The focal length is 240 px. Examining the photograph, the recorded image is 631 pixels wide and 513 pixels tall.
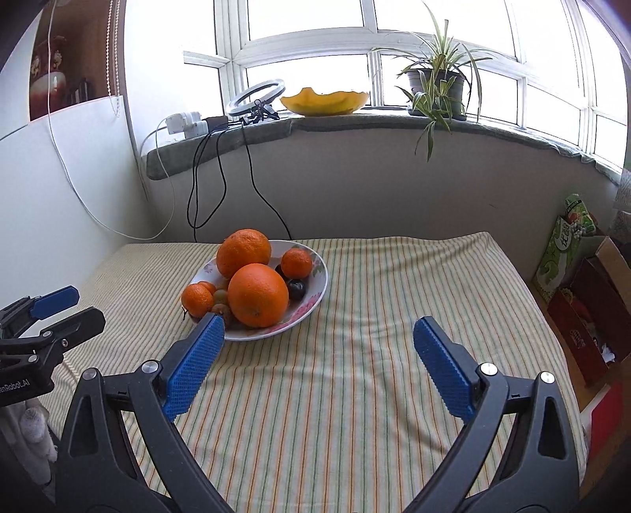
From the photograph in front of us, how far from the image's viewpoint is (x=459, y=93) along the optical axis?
0.330 meters

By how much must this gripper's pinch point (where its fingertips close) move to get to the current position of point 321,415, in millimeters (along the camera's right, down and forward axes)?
(2, 101, 40)

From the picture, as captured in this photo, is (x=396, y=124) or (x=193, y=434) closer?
(x=193, y=434)

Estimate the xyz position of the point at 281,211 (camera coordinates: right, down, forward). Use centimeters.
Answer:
(-8.0, -8.7, 54.3)

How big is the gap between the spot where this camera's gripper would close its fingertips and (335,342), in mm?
122

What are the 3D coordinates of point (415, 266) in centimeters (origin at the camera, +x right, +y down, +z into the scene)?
(13.7, 2.3, 32.0)

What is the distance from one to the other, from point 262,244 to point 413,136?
0.357 metres

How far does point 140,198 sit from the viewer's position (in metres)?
0.546

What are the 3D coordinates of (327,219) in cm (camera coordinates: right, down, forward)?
(2.2, -6.7, 54.3)

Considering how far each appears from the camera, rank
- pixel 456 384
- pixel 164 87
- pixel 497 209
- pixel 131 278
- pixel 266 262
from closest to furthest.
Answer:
pixel 456 384
pixel 266 262
pixel 131 278
pixel 497 209
pixel 164 87

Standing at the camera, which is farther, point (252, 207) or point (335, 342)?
point (252, 207)

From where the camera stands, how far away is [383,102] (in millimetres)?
1014

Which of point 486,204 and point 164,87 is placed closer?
point 486,204

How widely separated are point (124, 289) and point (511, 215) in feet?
2.814

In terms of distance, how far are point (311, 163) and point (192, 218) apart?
13.45 inches

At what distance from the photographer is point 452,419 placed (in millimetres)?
145

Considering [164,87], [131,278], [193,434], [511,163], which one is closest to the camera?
[193,434]

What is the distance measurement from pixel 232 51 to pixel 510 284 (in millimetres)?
1417

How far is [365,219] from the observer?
53.0cm

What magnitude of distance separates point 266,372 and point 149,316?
0.206 meters

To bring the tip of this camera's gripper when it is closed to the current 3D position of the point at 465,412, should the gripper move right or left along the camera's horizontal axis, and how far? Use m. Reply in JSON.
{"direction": "right", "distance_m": 0.046}

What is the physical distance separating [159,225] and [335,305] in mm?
607

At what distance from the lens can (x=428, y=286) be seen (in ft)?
0.941

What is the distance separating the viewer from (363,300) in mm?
282

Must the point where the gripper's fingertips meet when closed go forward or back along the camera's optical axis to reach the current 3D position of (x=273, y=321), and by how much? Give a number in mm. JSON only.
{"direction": "forward", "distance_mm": 102}

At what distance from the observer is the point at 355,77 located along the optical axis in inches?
38.43

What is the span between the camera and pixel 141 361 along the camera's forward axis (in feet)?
0.697
